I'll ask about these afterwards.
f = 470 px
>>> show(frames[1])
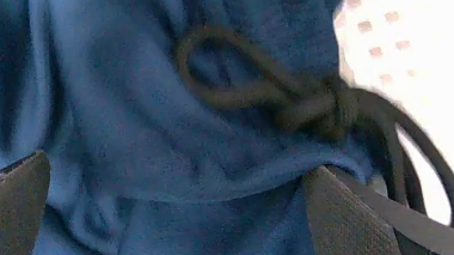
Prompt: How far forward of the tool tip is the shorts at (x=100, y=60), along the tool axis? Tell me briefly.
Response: About 1.8 centimetres along the axis.

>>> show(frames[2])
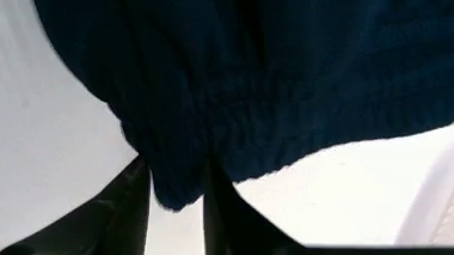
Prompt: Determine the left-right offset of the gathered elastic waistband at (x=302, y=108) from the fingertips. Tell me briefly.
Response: Something like 4.7 centimetres to the right.

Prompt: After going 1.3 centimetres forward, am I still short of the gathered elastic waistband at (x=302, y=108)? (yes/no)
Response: yes

